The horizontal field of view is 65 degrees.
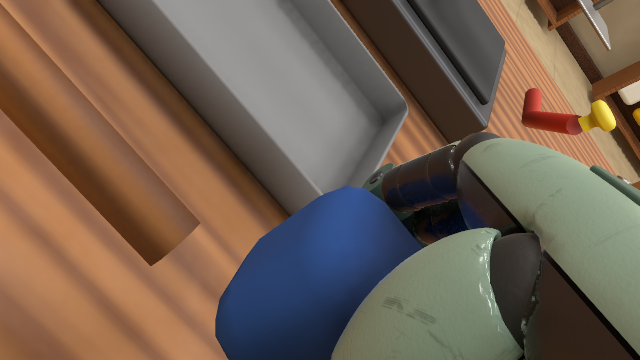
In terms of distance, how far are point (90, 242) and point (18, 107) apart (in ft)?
0.28

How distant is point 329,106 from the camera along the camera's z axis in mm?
338

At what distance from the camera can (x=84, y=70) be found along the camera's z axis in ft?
0.73

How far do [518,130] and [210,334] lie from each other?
49.9cm

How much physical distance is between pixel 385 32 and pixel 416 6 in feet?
0.10

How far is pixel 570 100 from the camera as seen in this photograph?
172.41 inches

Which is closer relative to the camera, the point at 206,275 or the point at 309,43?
the point at 206,275

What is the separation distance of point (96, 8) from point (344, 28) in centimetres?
16.4

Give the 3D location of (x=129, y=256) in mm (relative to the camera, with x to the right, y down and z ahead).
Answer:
(-77, 31, 202)

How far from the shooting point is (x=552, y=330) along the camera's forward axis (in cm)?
6.3

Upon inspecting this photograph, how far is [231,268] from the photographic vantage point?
0.768 ft

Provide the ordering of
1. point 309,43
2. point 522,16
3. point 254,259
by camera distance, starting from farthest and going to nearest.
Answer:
point 522,16 > point 309,43 > point 254,259

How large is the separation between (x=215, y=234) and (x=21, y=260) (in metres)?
0.08

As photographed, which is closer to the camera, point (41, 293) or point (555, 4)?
point (41, 293)

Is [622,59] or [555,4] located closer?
[555,4]

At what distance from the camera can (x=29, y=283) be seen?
173mm

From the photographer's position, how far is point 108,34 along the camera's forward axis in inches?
9.38

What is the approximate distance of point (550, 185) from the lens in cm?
8.3

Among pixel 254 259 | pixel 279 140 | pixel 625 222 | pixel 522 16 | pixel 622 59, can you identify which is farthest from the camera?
pixel 622 59

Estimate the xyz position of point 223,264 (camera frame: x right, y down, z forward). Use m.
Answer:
(-0.045, 0.039, 0.232)

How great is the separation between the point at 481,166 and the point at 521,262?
0.03 m

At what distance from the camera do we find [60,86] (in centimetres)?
12.4

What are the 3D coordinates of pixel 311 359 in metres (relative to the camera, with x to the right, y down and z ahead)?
(-0.002, 0.040, 0.111)
